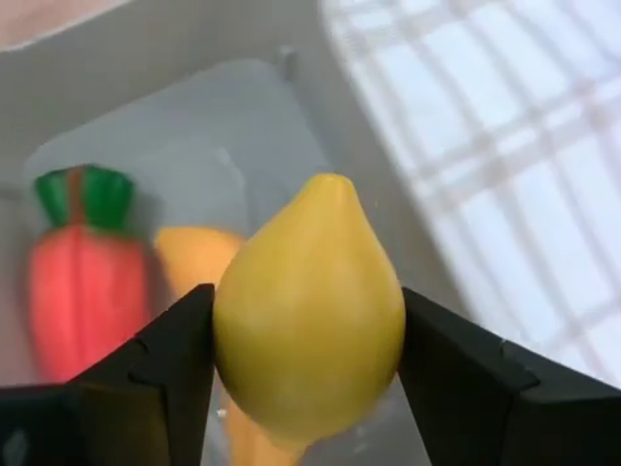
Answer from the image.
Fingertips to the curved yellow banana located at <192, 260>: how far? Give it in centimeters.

About 4.8 cm.

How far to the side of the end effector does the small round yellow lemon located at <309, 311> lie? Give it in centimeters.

0.3 cm to the left.

